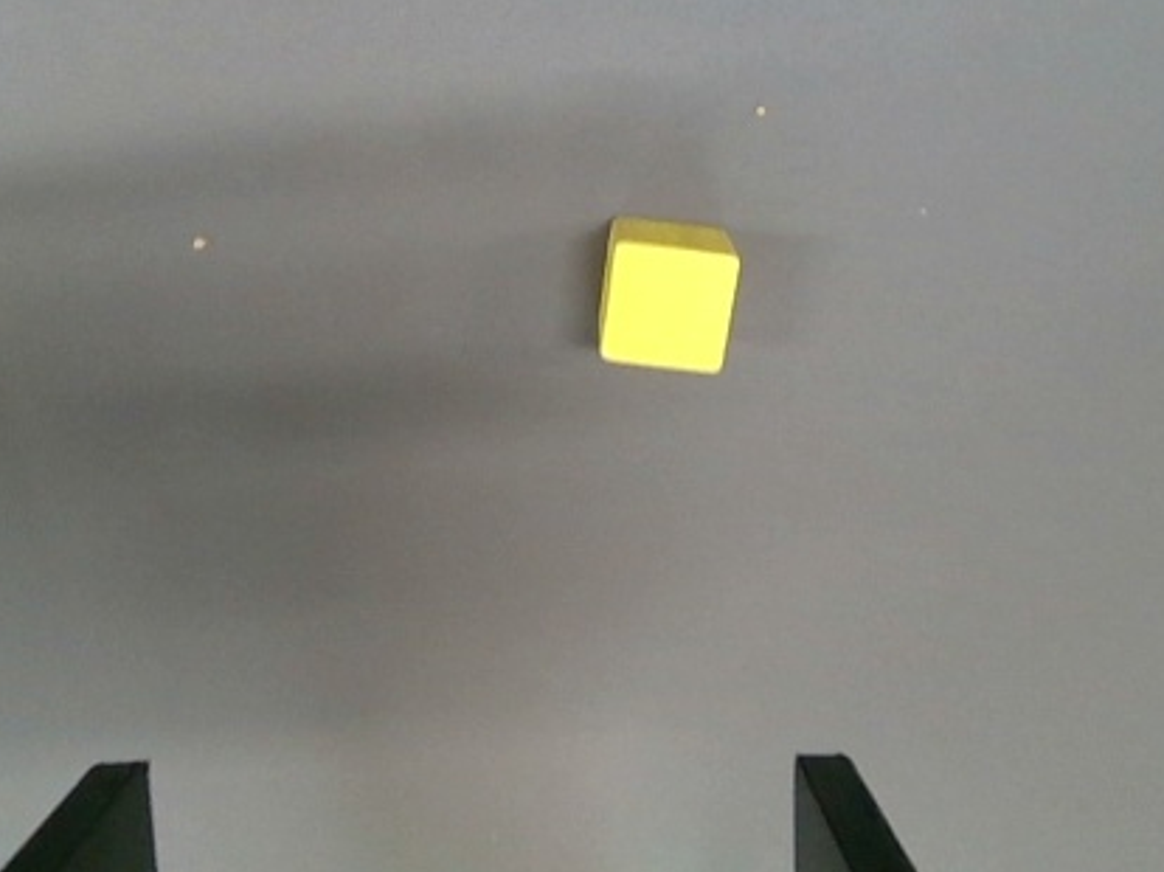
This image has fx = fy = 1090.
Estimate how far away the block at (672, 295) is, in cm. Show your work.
Physical size ~ 5.3 cm
Edges: (600, 287), (733, 303)
Apparent size = sqrt((733 - 600)**2 + (303 - 287)**2) = 134 px
Depth = focal length * physical size / apparent size = 1090 * 5.3 / 134 = 43.1 cm
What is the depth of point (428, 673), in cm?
55.4
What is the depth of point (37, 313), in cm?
49.3
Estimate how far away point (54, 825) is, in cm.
13.0
